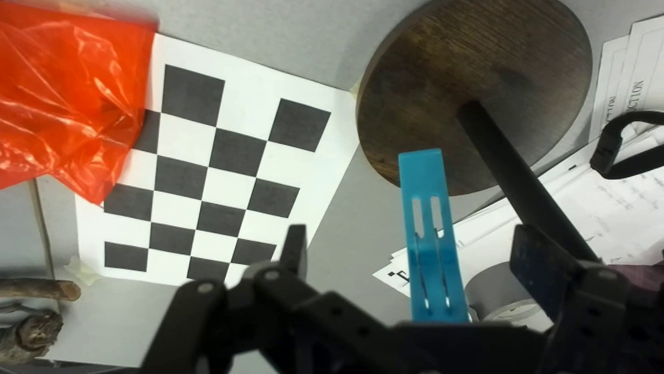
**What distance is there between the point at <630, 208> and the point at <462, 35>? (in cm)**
26.9

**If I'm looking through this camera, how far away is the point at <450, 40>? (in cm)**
24.3

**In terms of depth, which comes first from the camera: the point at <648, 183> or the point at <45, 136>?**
point at <45, 136>

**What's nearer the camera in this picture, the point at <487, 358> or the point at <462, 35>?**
point at <487, 358>

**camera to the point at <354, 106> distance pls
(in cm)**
28.8

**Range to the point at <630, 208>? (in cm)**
36.9

